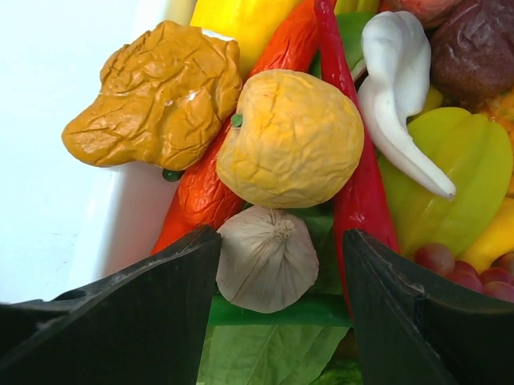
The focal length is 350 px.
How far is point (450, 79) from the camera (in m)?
0.19
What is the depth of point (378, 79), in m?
0.16
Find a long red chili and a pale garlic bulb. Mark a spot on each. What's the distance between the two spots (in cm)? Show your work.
Long red chili: pixel (360, 202), depth ≈ 16.1 cm
Pale garlic bulb: pixel (267, 269), depth ≈ 14.3 cm
Gap across the image ≈ 5.0 cm
Depth gap = 16.1 − 14.3 = 1.8 cm
Total distance = √(gap across the image² + depth gap²) = √(5.0² + 1.8²) = 5.3 cm
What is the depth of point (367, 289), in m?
0.11
